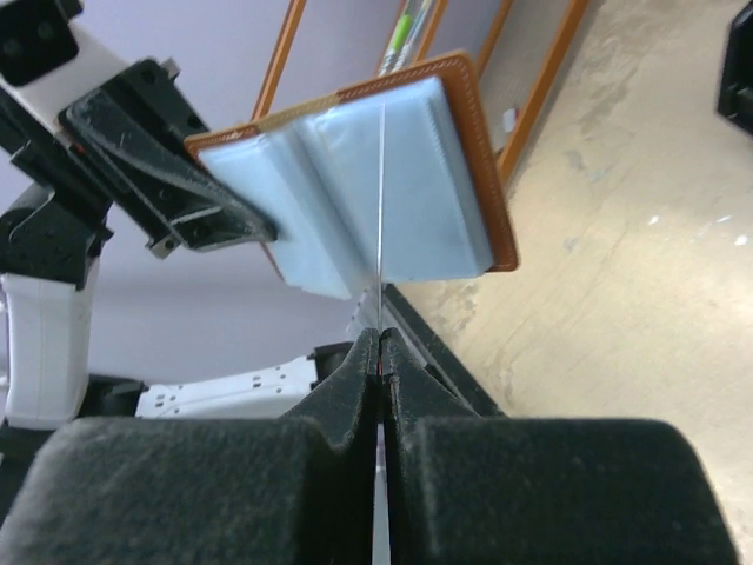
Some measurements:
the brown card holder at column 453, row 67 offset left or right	0.027 meters right
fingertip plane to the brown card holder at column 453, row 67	0.092 meters
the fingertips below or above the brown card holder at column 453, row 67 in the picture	below
